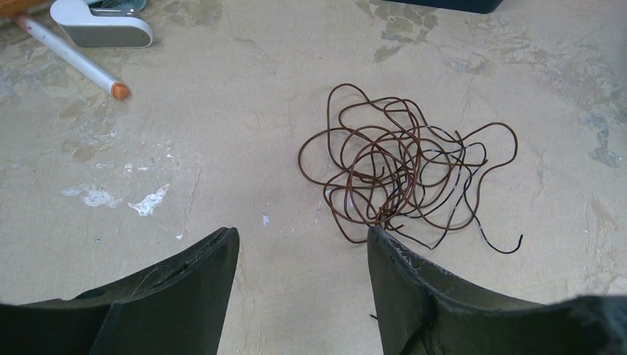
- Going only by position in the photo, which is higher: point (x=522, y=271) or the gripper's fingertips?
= the gripper's fingertips
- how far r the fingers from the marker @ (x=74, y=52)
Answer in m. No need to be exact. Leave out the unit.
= 0.24
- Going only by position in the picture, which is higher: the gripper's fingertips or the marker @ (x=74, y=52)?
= the marker @ (x=74, y=52)
